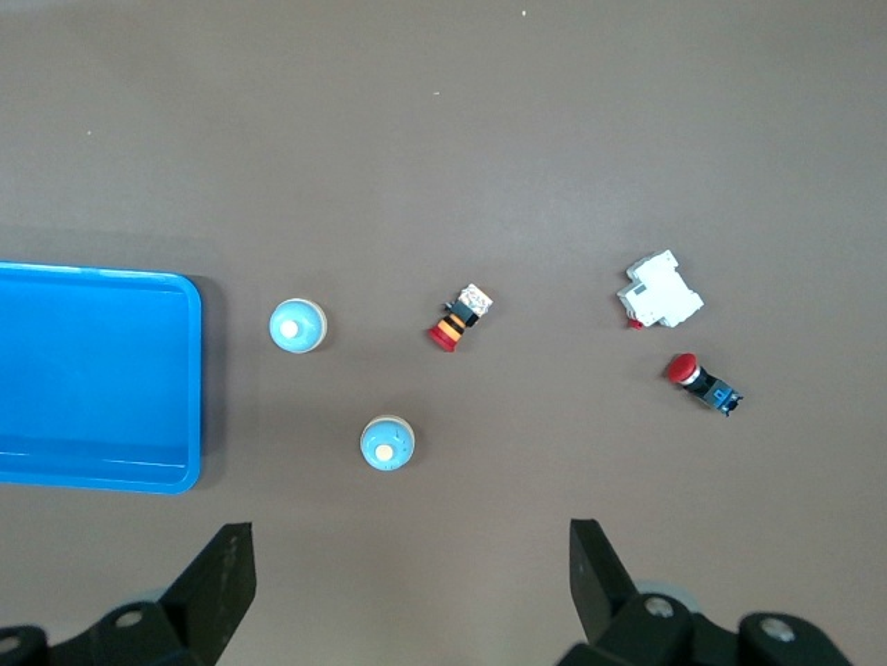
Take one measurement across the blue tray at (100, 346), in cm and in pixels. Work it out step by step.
Actual size ≈ 25.9 cm
Edge pixels: (100, 269), (100, 487)
Apparent size = 487 − 269 = 218 px
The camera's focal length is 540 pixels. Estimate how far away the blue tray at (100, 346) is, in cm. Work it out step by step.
Distance from the camera = focal length × actual size ÷ apparent size = 540 × 25.9 ÷ 218 = 64.2 cm
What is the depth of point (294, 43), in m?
0.597
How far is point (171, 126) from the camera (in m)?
0.613
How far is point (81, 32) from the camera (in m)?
0.604
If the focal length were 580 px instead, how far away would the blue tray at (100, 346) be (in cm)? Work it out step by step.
Distance from the camera = focal length × actual size ÷ apparent size = 580 × 25.9 ÷ 218 = 68.9 cm
